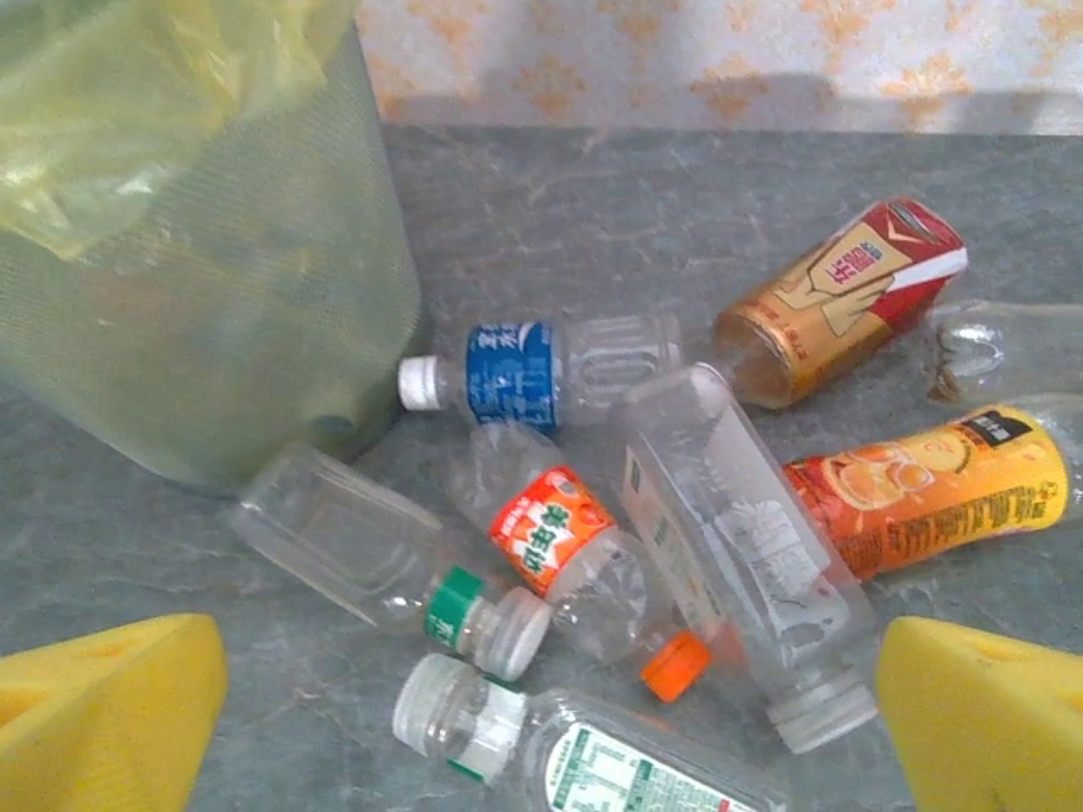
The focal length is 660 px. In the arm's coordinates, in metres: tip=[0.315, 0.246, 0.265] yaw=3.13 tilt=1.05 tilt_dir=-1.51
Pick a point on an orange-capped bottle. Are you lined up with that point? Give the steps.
Orange-capped bottle: at (604, 586)
Spot straight below the gripper: (610, 767)
Gap right in the picture ~ 0.001 m
Gap up in the picture ~ 0.072 m
Picture right, in the arm's axes = (cos(yaw), sin(yaw)) = (cos(3.13), sin(3.13)) = (-1.000, 0.012)
Picture up, in the arm's axes = (-sin(yaw), cos(yaw)) = (-0.012, -1.000)
Move = gap right * picture right + gap up * picture up = 0.001 * (-1.000, 0.012) + 0.072 * (-0.012, -1.000) = (-0.002, -0.072) m
Goal = tip + move = (0.315, 0.246) + (-0.002, -0.072) = (0.313, 0.174) m
Distance to move = sqrt((-0.002)**2 + (-0.072)**2) = 0.072 m
Lined up (within 0.02 m)? 0.072 >= 0.02, so no
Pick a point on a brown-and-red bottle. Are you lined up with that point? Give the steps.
Brown-and-red bottle: at (830, 296)
Spot straight below the gripper: (610, 767)
Gap right in the picture ~ 0.130 m
Gap up in the picture ~ 0.223 m
Picture right, in the arm's axes = (cos(yaw), sin(yaw)) = (cos(3.13), sin(3.13)) = (-1.000, 0.012)
Picture up, in the arm's axes = (-sin(yaw), cos(yaw)) = (-0.012, -1.000)
Move = gap right * picture right + gap up * picture up = 0.130 * (-1.000, 0.012) + 0.223 * (-0.012, -1.000) = (-0.133, -0.221) m
Goal = tip + move = (0.315, 0.246) + (-0.133, -0.221) = (0.182, 0.025) m
Distance to move = sqrt((-0.133)**2 + (-0.221)**2) = 0.258 m
Lined up (within 0.02 m)? 0.258 >= 0.02, so no
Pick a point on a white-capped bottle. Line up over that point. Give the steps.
White-capped bottle: at (559, 751)
Spot straight below the gripper: (610, 767)
Gap right in the picture ~ -0.019 m
Gap up in the picture ~ 0.006 m
Picture right, in the arm's axes = (cos(yaw), sin(yaw)) = (cos(3.13), sin(3.13)) = (-1.000, 0.012)
Picture up, in the arm's axes = (-sin(yaw), cos(yaw)) = (-0.012, -1.000)
Move = gap right * picture right + gap up * picture up = -0.019 * (-1.000, 0.012) + 0.006 * (-0.012, -1.000) = (0.019, -0.006) m
Goal = tip + move = (0.315, 0.246) + (0.019, -0.006) = (0.334, 0.240) m
Distance to move = sqrt(0.019**2 + (-0.006)**2) = 0.01992 m
Lined up before the move (within 0.02 m)? 0.01992 < 0.02, so yes
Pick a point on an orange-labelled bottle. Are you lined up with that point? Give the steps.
Orange-labelled bottle: at (550, 528)
Spot straight below the gripper: (610, 767)
Gap right in the picture ~ -0.022 m
Gap up in the picture ~ 0.098 m
Picture right, in the arm's axes = (cos(yaw), sin(yaw)) = (cos(3.13), sin(3.13)) = (-1.000, 0.012)
Picture up, in the arm's axes = (-sin(yaw), cos(yaw)) = (-0.012, -1.000)
Move = gap right * picture right + gap up * picture up = -0.022 * (-1.000, 0.012) + 0.098 * (-0.012, -1.000) = (0.021, -0.098) m
Goal = tip + move = (0.315, 0.246) + (0.021, -0.098) = (0.336, 0.148) m
Distance to move = sqrt(0.021**2 + (-0.098)**2) = 0.100 m
Lined up (within 0.02 m)? 0.100 >= 0.02, so no
